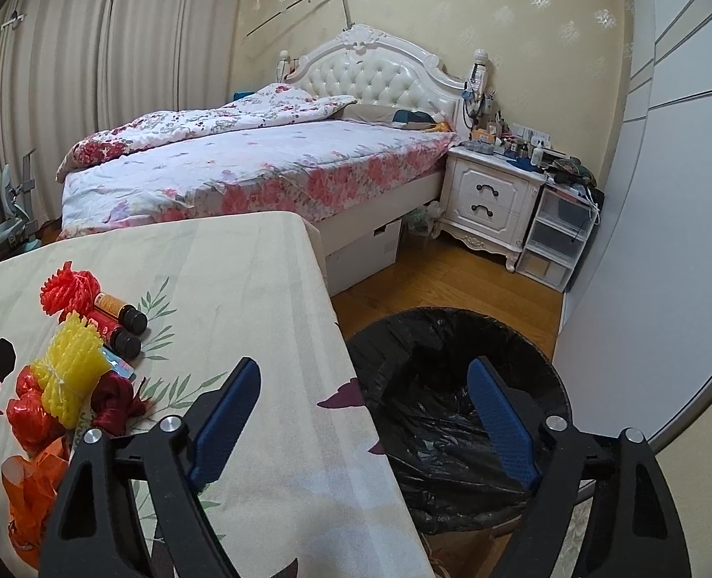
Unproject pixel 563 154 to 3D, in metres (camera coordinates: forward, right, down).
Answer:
(1.335, 1.196, -0.775)

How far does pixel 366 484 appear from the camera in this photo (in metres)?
0.14

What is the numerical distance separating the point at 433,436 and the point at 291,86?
2.57 metres

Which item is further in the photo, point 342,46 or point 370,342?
point 342,46

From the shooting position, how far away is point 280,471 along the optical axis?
0.15 m

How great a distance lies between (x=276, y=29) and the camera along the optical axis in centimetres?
209.5

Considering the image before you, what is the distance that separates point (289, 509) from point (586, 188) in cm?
169.8

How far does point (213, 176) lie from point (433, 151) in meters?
1.07

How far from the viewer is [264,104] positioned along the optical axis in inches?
75.11

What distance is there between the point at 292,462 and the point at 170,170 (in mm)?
776

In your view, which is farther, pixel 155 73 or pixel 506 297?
pixel 155 73

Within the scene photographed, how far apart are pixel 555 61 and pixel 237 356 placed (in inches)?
82.22

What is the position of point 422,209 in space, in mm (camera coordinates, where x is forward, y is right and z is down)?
(1468, 330, -397)

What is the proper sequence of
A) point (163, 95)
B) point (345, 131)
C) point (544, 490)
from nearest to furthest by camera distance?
point (544, 490) < point (345, 131) < point (163, 95)

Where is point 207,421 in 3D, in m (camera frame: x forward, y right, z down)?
(0.071, -0.041, 0.037)

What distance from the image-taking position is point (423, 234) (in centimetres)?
148.5

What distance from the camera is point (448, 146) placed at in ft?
4.62

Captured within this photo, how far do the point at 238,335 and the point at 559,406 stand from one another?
33.0 cm

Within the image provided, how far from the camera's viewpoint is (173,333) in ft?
0.73

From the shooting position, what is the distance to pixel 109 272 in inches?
10.94

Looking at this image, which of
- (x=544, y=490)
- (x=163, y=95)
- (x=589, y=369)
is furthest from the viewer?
(x=163, y=95)

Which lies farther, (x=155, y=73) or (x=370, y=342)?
(x=155, y=73)

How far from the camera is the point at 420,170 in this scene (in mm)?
1288
